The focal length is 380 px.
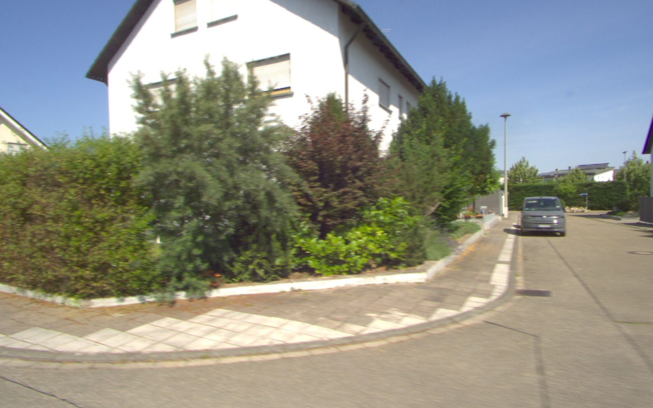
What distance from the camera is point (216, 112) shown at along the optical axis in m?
5.33

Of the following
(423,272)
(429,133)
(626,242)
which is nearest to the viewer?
(423,272)

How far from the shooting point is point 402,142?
1285 centimetres

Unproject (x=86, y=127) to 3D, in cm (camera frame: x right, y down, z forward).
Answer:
(-343, -105, 545)

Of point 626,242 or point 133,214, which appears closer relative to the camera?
point 133,214

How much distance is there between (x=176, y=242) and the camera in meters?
5.76

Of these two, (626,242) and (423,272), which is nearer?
(423,272)

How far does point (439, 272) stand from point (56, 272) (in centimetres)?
690

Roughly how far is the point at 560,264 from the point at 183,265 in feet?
29.7

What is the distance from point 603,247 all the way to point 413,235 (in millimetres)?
10321

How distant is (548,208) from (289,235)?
60.0 feet

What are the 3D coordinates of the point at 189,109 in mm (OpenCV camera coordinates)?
(-2042, -1350, 5684)

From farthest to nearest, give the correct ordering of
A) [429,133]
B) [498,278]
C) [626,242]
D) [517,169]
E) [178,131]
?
[517,169], [626,242], [429,133], [498,278], [178,131]

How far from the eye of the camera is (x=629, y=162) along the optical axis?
209ft

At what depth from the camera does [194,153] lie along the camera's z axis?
18.1 feet

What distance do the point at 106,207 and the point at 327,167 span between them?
3636mm

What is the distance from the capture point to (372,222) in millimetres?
7694

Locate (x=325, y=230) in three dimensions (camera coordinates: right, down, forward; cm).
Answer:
(-1, 51, 781)

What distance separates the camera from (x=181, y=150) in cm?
564

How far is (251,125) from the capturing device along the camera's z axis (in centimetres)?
571

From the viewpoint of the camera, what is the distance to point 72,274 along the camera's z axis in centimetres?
526

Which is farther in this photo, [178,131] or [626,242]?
[626,242]

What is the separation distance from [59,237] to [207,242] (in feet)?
6.48
